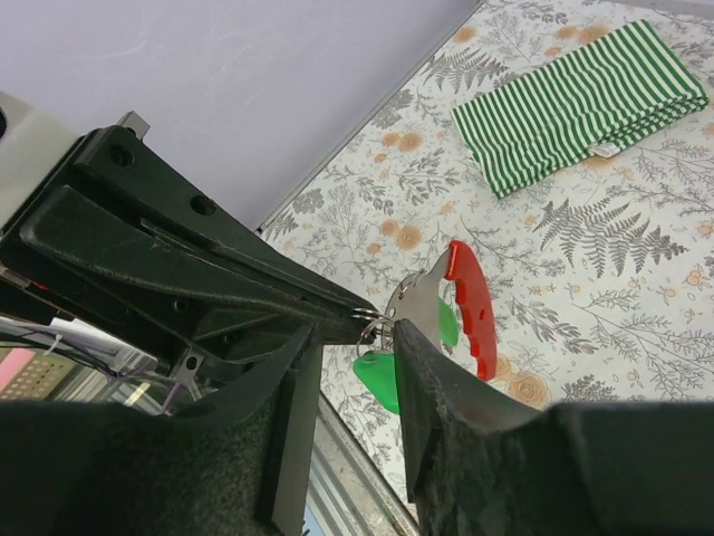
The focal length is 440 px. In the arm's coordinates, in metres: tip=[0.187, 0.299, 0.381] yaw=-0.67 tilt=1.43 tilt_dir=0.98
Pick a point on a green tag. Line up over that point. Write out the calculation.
Green tag: at (373, 367)
Where the gripper would land: (533, 460)
Offset right in the picture ~ -0.008 m
Offset up in the picture ~ -0.004 m
Picture right, in the arm's axes = (cos(yaw), sin(yaw)) = (cos(-0.67), sin(-0.67)) = (0.784, -0.621)
Picture up, in the arm's axes = (-sin(yaw), cos(yaw)) = (0.621, 0.784)
Move = offset right * picture right + offset up * picture up = -0.008 * (0.784, -0.621) + (-0.004) * (0.621, 0.784) = (-0.009, 0.002) m
Target = tip + move = (0.187, 0.299) + (-0.009, 0.002) = (0.178, 0.301) m
Length of the move = sqrt((-0.009)**2 + 0.002**2) = 0.009 m
Lined up before moving (within 0.02 m)? 0.009 < 0.02, so yes
